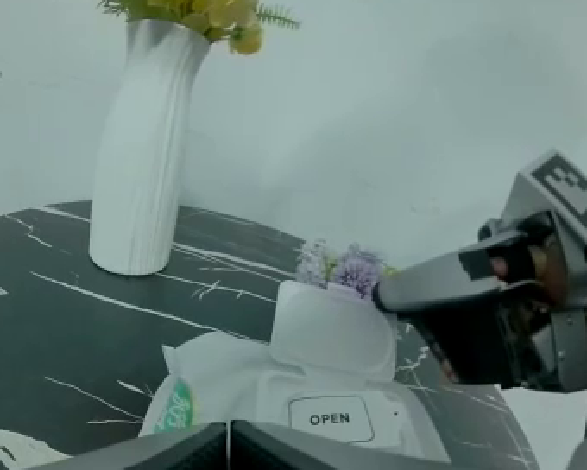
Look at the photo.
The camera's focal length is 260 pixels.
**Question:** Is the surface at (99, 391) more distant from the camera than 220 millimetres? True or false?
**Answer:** False.

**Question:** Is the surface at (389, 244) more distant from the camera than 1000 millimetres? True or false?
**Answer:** False.

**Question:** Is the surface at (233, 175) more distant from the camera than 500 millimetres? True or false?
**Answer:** True.

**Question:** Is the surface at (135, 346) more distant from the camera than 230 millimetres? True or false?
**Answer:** False.

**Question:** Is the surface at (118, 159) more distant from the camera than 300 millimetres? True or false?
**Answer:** False.

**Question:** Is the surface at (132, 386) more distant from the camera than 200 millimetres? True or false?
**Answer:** False.

